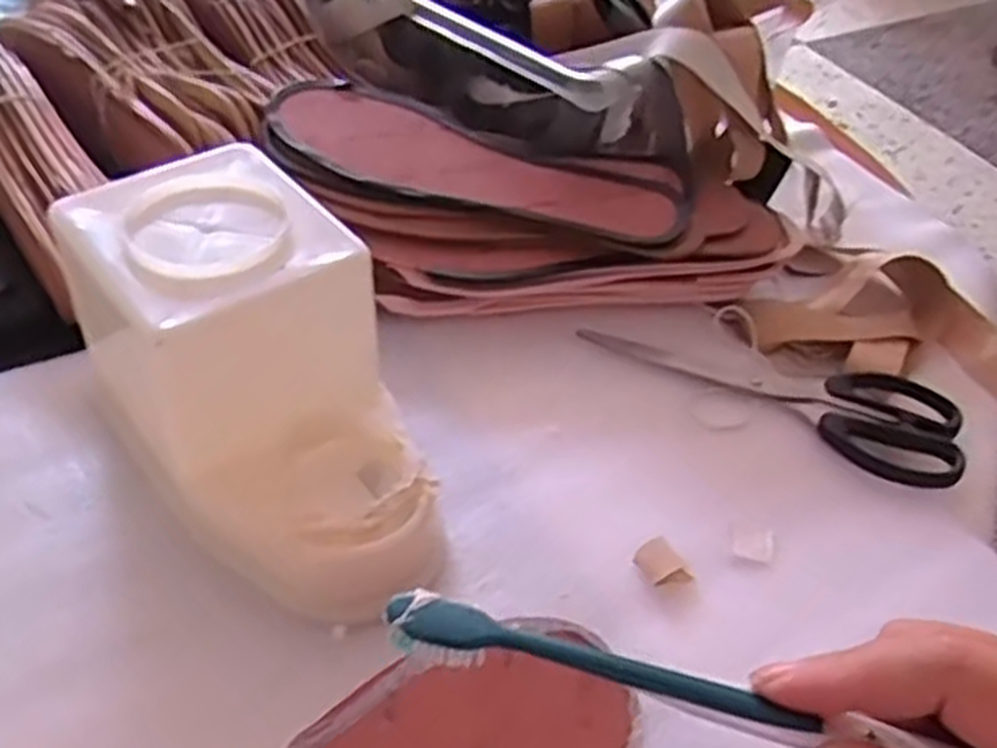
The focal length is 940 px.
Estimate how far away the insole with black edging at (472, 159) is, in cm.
54.2
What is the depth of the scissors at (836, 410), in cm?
51.6
